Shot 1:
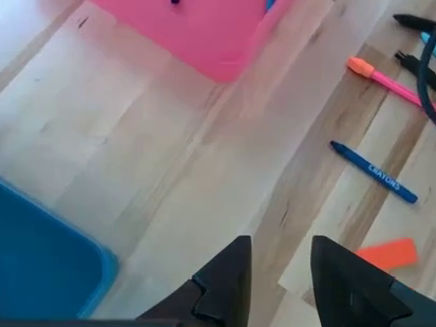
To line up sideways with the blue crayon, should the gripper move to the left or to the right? Right.
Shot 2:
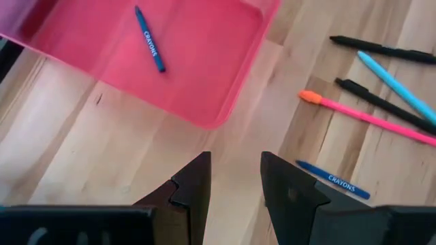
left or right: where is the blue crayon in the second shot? Left.
